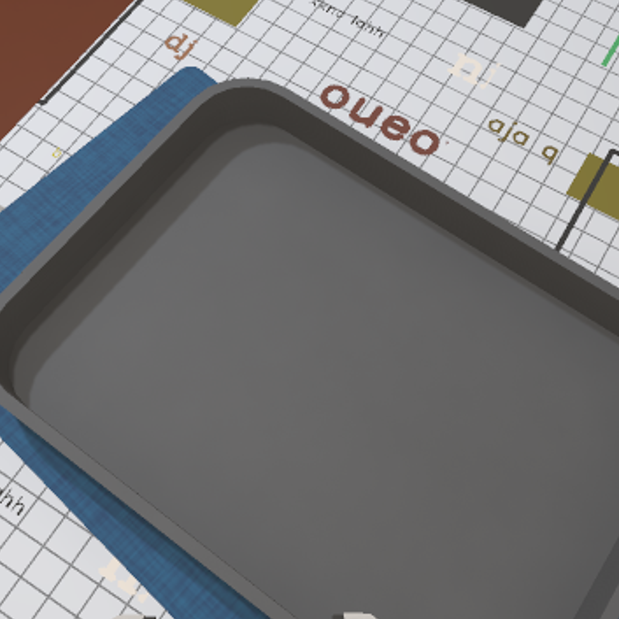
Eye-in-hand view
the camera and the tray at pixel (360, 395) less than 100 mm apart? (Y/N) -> N
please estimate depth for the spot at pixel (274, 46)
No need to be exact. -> Around 39 cm.
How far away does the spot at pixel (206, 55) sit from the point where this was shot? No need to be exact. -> It's about 38 cm away.
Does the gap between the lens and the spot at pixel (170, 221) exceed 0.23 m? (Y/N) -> Y
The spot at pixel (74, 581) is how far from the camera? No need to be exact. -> The depth is 27 cm.
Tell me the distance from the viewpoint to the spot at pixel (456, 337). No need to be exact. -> I'd say 31 cm.
